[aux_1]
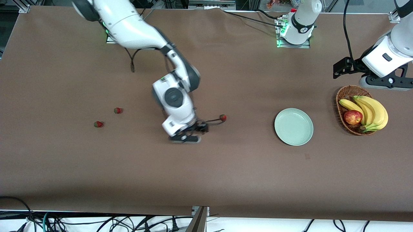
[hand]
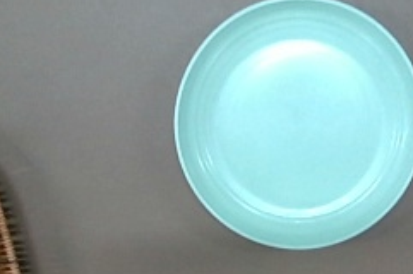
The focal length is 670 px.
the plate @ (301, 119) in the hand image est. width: 19.9 centimeters
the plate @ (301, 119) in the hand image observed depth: 54.0 centimeters
